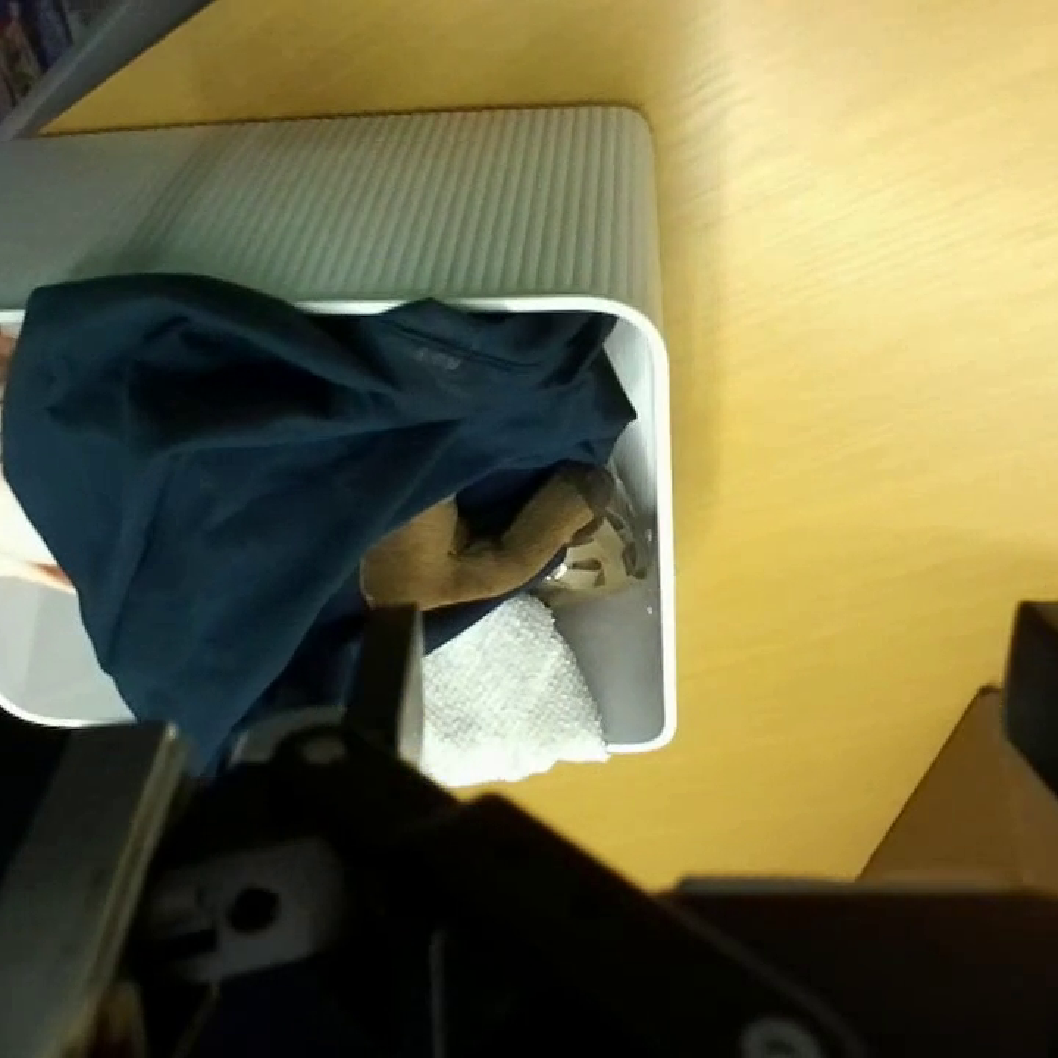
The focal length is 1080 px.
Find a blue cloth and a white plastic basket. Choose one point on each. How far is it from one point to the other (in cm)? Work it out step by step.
Blue cloth: at (238, 431), depth ~ 35.8 cm
White plastic basket: at (479, 210), depth ~ 40.2 cm
Difference across the image ~ 11.6 cm
Depth difference = 40.2 - 35.8 = 4.4 cm
Straight-line distance = sqrt(difference across the image**2 + depth difference**2) = sqrt(11.6**2 + 4.4**2) = 12.4 cm
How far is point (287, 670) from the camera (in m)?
0.392
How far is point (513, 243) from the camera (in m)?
0.384
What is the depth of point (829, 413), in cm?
58.4
